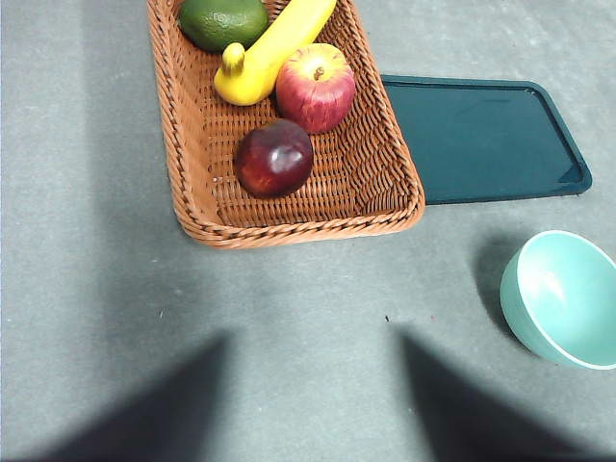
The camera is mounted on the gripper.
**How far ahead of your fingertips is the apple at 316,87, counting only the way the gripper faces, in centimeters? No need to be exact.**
27 centimeters

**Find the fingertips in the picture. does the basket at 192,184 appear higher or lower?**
higher

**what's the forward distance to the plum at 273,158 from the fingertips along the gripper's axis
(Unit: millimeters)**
221 millimeters

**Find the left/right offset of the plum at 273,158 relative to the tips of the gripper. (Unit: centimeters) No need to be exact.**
3 centimeters left

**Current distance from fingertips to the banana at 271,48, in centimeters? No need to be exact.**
33 centimeters

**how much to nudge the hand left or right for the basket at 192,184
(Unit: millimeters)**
88 millimeters left

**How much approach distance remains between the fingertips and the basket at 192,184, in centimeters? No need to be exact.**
20 centimeters

